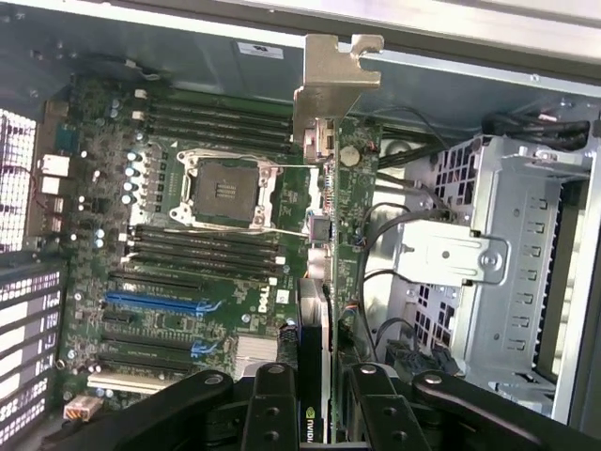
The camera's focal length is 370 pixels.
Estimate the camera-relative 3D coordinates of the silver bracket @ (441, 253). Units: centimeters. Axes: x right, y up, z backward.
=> [11.1, -1.8, -28.8]
